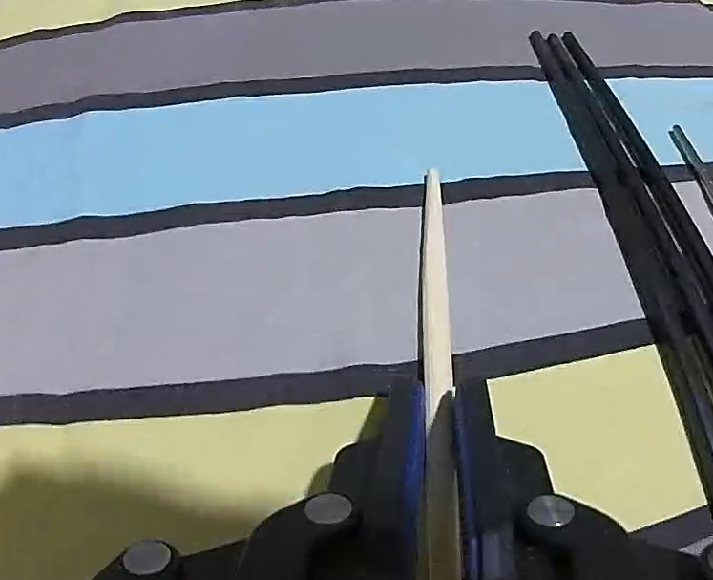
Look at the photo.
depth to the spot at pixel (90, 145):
17.0 centimeters
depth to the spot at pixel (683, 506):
11.4 centimeters
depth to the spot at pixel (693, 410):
12.6 centimeters
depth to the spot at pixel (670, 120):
18.1 centimeters
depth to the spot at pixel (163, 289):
14.4 centimeters
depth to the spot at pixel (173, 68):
18.9 centimeters
